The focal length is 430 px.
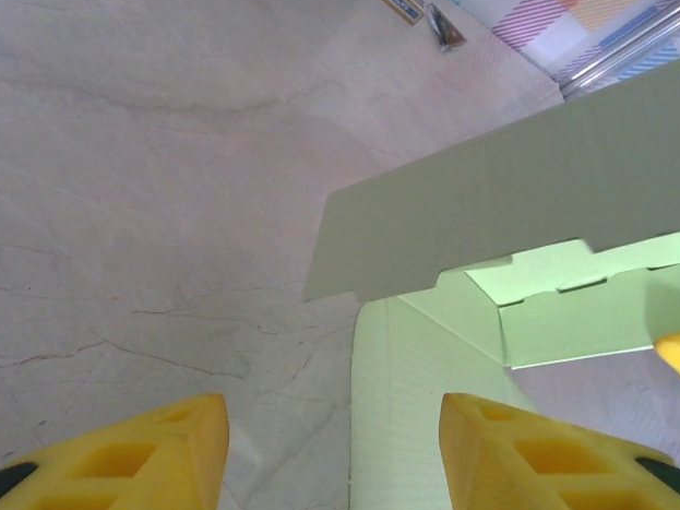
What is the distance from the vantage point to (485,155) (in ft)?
0.33

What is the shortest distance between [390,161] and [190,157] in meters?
0.17

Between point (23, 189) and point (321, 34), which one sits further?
point (321, 34)

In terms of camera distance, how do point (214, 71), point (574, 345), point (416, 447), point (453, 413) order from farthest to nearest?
point (214, 71) → point (574, 345) → point (416, 447) → point (453, 413)

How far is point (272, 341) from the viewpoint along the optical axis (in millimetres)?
210

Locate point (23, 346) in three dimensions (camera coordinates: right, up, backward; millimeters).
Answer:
(-110, -32, -145)

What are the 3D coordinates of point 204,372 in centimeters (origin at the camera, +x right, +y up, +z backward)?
(-5.8, -5.1, -18.2)

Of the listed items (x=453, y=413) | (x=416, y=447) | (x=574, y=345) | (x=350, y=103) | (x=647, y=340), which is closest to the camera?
(x=453, y=413)

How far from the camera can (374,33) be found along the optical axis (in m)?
0.41

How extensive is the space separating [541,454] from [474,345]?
141 mm

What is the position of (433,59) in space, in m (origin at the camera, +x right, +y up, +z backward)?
(0.103, 0.215, -0.472)

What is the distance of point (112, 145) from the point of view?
0.638 feet

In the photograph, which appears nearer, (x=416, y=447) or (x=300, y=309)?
(x=416, y=447)

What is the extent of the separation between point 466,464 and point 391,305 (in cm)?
7.4

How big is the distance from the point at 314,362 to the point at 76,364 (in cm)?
10.8

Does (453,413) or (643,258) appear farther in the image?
(643,258)

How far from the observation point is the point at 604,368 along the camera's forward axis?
0.45m

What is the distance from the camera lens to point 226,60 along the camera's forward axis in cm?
26.3

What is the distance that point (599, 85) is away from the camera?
0.81m

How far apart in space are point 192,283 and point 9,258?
0.07 meters

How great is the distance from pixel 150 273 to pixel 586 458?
0.17 metres

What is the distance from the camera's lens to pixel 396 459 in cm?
12.4

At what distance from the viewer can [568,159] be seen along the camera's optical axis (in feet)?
0.28
